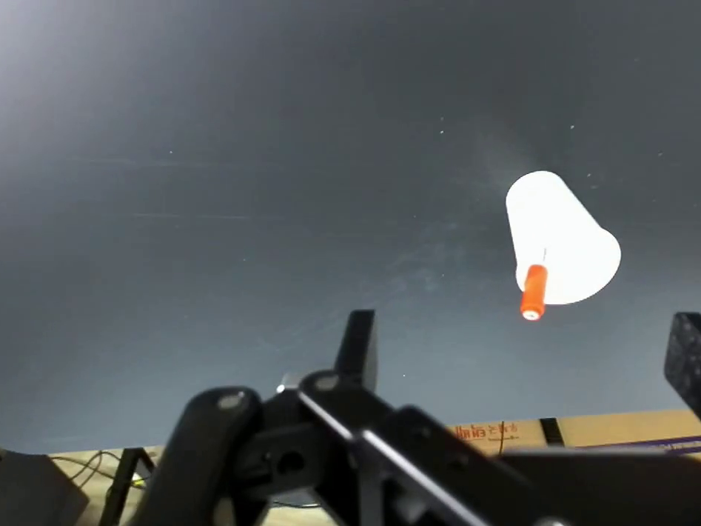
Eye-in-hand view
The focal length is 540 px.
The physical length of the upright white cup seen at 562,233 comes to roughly 13.0cm.
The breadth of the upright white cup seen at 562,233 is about 8.9cm.
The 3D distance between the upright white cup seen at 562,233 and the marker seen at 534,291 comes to 5.5cm.
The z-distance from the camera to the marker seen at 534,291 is 46.5cm.
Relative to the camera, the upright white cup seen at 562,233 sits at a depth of 46.7cm.
